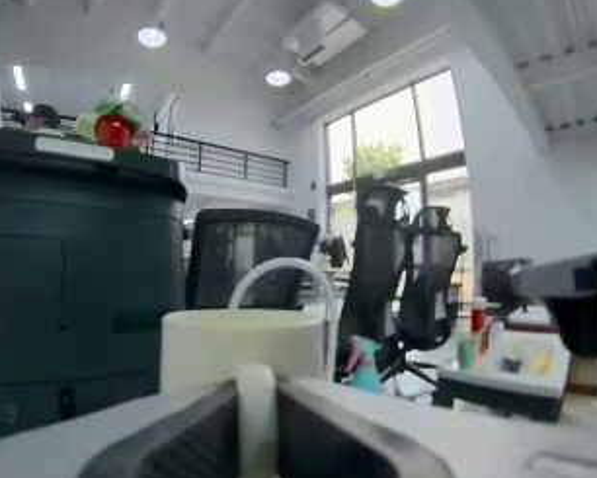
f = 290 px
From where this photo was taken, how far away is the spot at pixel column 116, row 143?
0.47 metres
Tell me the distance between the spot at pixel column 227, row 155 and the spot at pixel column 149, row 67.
2.51 metres
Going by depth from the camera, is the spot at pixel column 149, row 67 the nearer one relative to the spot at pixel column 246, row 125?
yes
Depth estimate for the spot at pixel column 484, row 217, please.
4.35 metres
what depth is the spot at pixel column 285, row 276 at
1.08 metres
